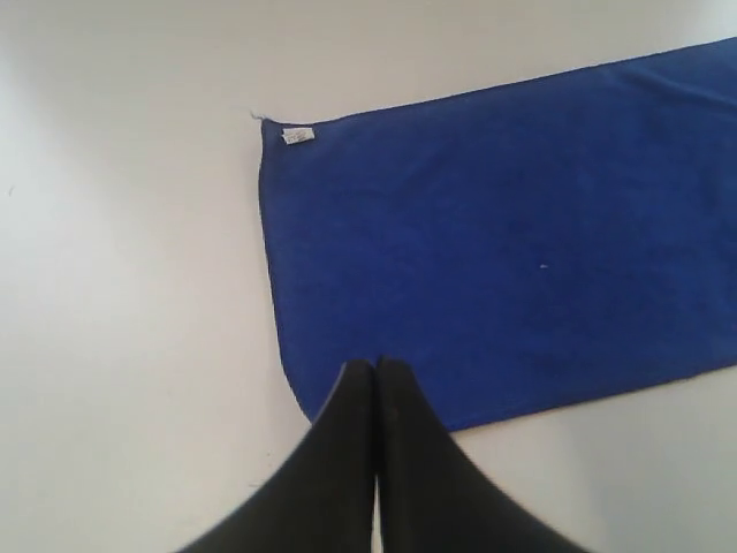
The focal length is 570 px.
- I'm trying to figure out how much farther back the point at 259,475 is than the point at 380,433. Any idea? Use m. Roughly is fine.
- 0.25 metres
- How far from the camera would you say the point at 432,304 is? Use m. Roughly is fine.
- 0.40 metres
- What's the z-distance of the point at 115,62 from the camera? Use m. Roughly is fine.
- 0.55 metres
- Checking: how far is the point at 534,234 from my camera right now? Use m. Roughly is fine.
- 0.43 metres
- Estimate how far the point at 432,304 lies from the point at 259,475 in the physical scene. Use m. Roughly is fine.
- 0.16 metres
